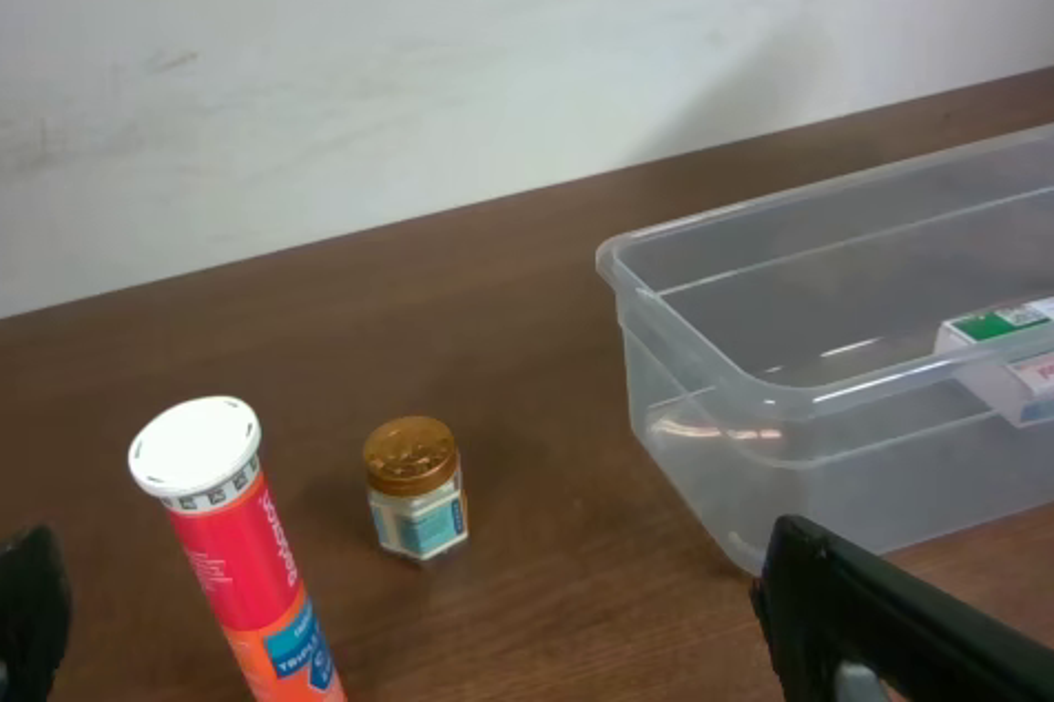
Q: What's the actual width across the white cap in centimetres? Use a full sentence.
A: Width-wise, the white cap comes in at 3.2 cm.
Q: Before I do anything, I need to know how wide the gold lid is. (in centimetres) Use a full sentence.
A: For the gold lid, the width is 3.9 cm.
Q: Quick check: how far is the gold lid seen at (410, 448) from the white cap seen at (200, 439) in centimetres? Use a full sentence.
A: The actual distance between the gold lid seen at (410, 448) and the white cap seen at (200, 439) is close to 12.9 cm.
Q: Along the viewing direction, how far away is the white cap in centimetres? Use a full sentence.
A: Along the camera's viewing axis, the white cap is 17.8 cm out.
